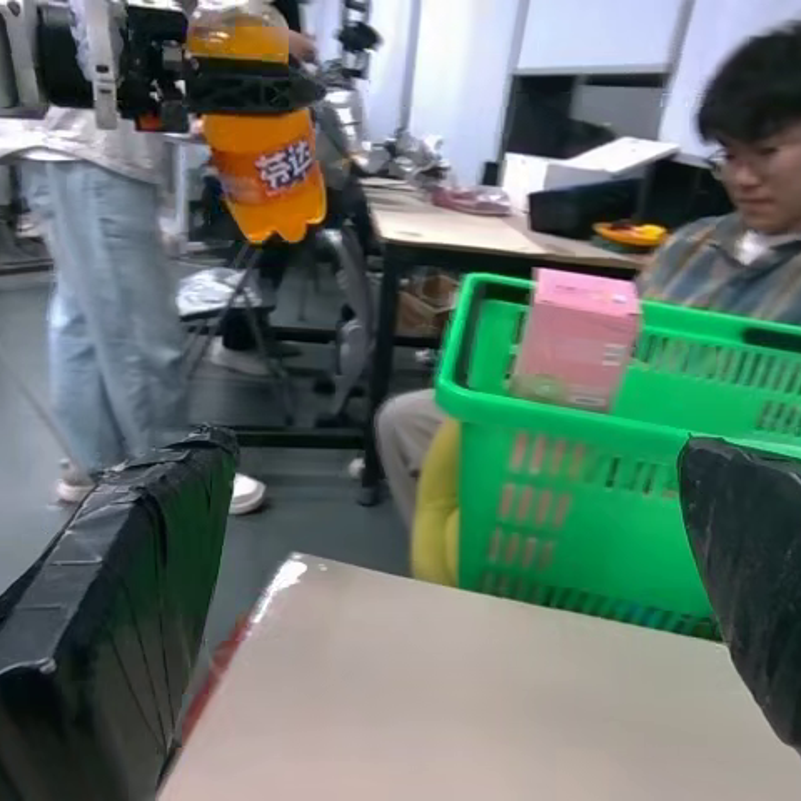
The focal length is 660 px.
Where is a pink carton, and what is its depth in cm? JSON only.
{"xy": [583, 321], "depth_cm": 45.9}
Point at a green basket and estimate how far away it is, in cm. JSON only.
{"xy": [571, 526], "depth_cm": 50.3}
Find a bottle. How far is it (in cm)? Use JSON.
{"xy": [264, 159], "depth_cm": 36.2}
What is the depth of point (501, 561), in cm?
53.8
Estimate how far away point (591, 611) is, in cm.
52.3
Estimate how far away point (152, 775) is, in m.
0.071
